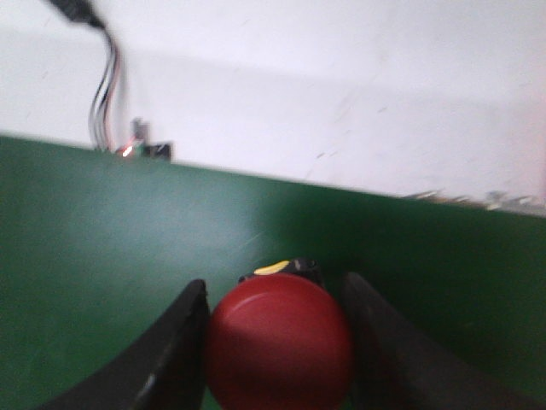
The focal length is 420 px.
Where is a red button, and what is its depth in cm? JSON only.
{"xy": [279, 350], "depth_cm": 9.3}
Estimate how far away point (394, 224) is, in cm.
20.2
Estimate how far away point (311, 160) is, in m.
0.221
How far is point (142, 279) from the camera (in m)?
0.206
